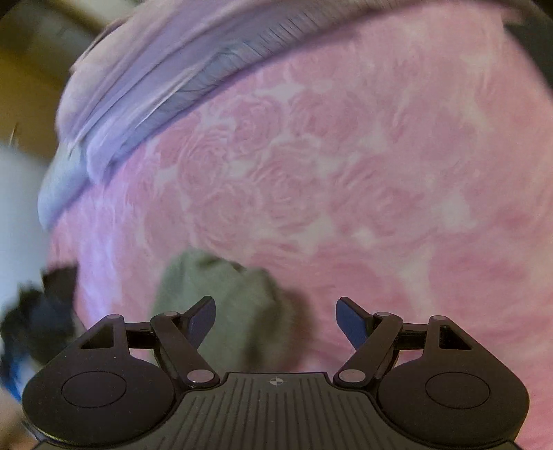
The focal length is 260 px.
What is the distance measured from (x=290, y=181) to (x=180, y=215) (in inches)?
7.91

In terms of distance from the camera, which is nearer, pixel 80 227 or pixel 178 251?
pixel 178 251

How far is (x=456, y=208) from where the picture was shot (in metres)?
0.220

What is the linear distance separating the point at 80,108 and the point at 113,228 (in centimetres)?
32.5

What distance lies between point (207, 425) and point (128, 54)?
592 millimetres

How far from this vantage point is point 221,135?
0.409 meters

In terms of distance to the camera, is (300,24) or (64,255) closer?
(300,24)

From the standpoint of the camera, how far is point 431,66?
25.3 cm

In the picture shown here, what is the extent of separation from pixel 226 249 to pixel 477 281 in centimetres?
31.0

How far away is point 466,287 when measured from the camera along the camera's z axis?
0.649 feet

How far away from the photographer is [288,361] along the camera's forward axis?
0.806 ft

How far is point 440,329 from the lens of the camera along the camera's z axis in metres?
0.079

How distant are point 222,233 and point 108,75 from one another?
0.453m

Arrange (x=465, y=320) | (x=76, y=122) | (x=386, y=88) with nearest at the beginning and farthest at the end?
(x=465, y=320) < (x=386, y=88) < (x=76, y=122)

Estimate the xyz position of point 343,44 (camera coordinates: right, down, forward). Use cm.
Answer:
(11.1, -32.6, 32.9)

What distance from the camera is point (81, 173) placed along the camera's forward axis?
64.5 centimetres

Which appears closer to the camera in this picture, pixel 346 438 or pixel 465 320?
pixel 346 438

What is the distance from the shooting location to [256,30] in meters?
0.364

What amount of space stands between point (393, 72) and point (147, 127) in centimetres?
54.4

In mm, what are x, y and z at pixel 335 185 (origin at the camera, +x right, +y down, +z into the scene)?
(70, -65, 295)

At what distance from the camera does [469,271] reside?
200mm

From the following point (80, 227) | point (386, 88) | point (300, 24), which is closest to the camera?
point (386, 88)

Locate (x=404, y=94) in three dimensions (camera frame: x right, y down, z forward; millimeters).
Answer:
(168, -192, 269)
